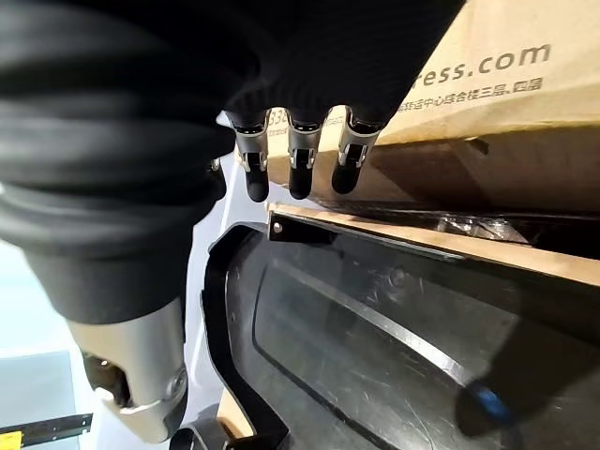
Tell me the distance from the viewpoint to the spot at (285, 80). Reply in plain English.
About 7.0 cm.

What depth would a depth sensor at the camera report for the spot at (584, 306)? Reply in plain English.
It's about 11.0 cm away.

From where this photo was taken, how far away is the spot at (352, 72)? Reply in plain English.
6.9 cm.

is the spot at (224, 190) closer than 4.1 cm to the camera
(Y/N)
N

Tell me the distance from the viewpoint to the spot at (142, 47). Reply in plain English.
4.1 cm or so.

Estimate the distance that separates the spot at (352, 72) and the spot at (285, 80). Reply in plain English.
1.6 cm

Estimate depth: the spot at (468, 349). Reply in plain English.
Estimated at 13.7 cm.

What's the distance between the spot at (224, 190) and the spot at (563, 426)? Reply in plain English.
About 15.1 cm.

